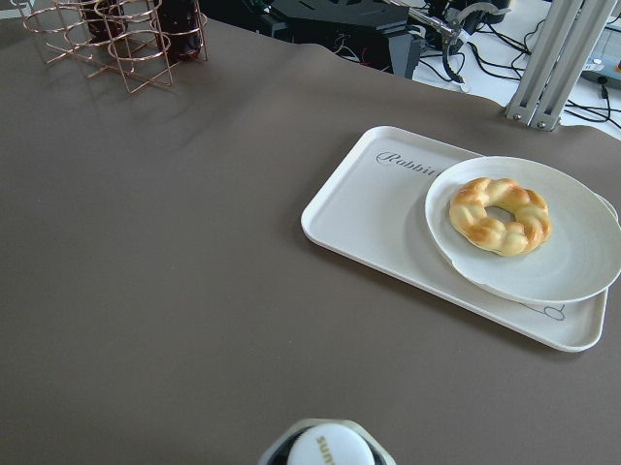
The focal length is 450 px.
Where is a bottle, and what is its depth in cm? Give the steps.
Position in the image: (179, 16)
Opposite edges: (163, 32), (200, 23)
Size in the image = √((200 − 163)² + (32 − 23)²) = 38 px
Actual size ≈ 5.8 cm
Distance = focal length × actual size ÷ size in the image = 450 × 5.8 ÷ 38 = 68.7 cm
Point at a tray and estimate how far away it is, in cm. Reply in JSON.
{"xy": [365, 215], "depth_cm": 50.5}
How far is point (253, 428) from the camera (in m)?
0.358
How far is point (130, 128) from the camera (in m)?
0.609
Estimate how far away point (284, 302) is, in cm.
43.3
